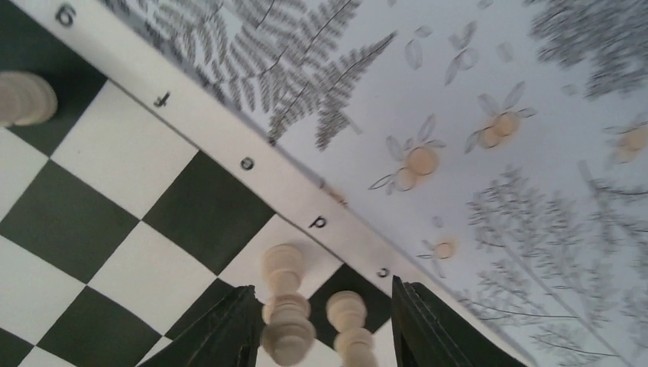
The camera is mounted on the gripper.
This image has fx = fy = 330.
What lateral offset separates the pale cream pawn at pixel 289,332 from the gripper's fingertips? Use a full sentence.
Compared with the fingertips, the pale cream pawn at pixel 289,332 sits off to the side by 12 mm left.
